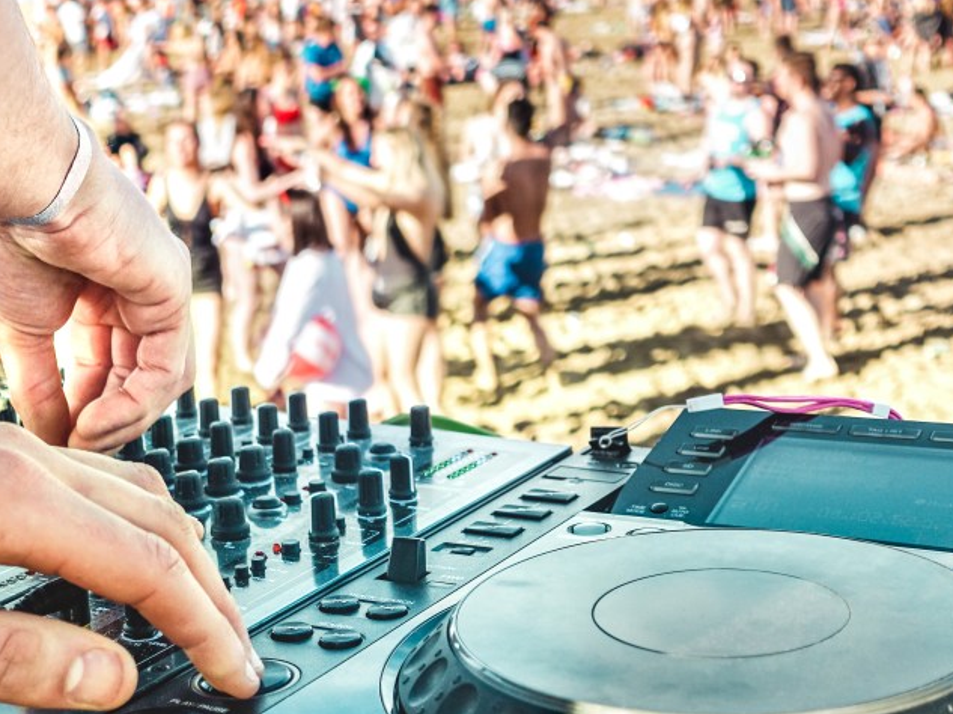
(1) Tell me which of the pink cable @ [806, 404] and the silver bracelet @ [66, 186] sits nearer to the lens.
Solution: silver bracelet
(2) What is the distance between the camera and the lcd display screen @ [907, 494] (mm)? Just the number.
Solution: 1120
